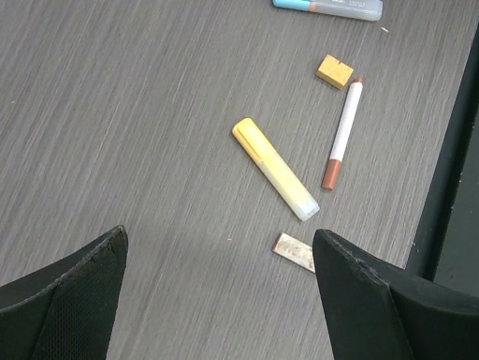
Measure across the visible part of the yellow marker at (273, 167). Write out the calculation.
True size ≈ 11.7 cm
Endpoints: (238, 122), (312, 216)
Apparent size = √((312 − 238)² + (216 − 122)²) = 120 px
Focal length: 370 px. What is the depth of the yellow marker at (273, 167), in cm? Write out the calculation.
Depth = focal length × true size ÷ apparent size = 370 × 11.7 ÷ 120 = 36.1 cm
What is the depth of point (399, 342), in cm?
7.9
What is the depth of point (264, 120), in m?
0.38
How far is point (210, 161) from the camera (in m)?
0.38
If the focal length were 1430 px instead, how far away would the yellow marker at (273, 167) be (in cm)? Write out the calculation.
Depth = focal length × true size ÷ apparent size = 1430 × 11.7 ÷ 120 = 139.4 cm
